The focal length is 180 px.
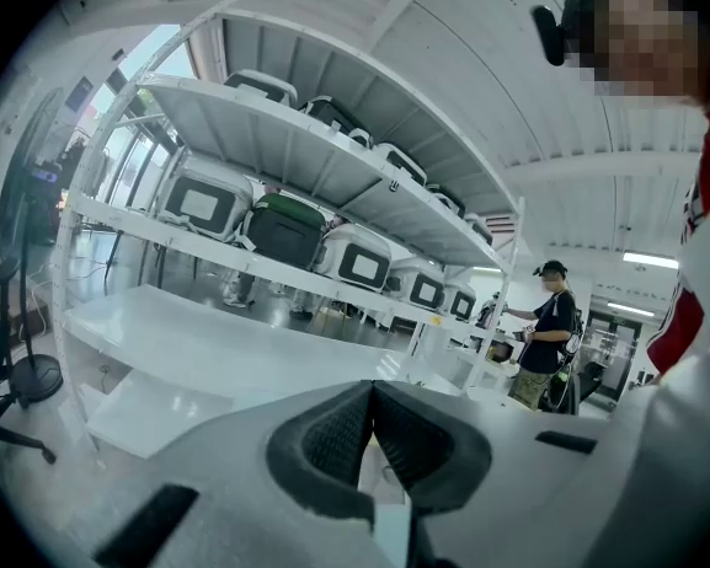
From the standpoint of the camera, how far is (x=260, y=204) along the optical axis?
1.979 feet

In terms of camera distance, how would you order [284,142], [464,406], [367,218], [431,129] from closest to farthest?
[464,406], [284,142], [431,129], [367,218]

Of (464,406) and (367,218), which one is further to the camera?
(367,218)

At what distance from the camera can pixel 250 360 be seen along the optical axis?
2.043 ft

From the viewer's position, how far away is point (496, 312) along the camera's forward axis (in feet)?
3.20

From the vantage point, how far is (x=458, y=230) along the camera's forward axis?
2.368 feet

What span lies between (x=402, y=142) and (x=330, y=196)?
1.685 feet

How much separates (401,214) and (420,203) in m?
0.22

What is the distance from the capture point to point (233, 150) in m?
0.70

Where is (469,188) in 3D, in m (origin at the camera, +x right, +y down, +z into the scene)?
(0.733, -0.629, 1.001)

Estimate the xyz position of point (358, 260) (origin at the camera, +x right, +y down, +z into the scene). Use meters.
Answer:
(0.015, -0.100, 0.763)

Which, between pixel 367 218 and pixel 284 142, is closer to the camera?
pixel 284 142

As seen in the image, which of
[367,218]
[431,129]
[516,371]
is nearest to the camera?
[431,129]

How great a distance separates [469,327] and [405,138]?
3.517ft

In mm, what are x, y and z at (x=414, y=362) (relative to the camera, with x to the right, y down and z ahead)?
(448, 602, 1306)

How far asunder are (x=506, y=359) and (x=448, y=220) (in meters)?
1.61

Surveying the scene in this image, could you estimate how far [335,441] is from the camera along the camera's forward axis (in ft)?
0.23

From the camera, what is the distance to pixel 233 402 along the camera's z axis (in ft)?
1.31

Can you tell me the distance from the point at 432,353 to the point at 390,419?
160.9cm

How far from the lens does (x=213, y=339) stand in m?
0.64

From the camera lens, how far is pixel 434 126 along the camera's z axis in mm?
669

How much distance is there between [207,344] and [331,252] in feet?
1.98

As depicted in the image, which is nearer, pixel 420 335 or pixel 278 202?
pixel 278 202
